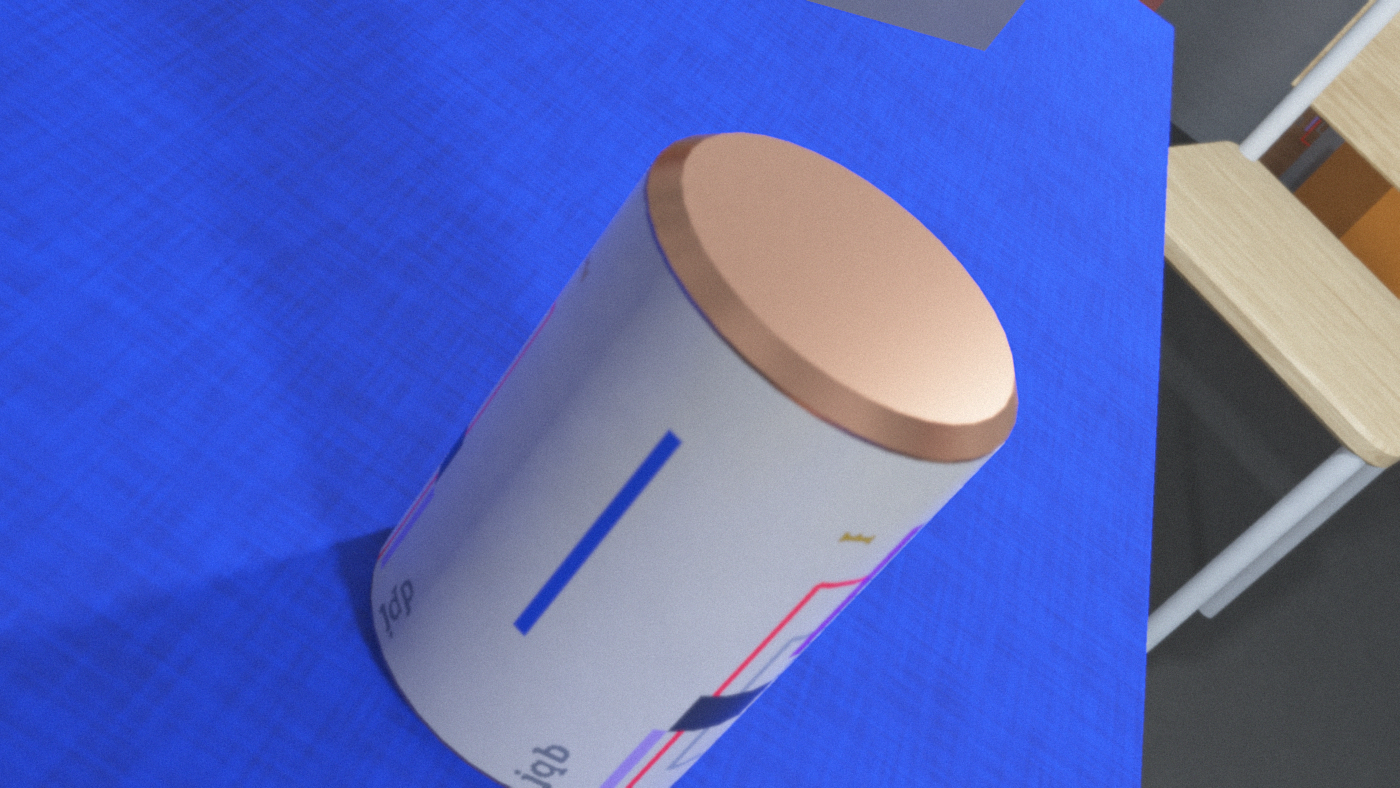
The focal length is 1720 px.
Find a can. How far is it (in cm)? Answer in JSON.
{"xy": [689, 468], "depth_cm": 26.6}
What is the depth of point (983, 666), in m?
0.425
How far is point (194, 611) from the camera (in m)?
0.304
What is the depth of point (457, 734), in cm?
30.6
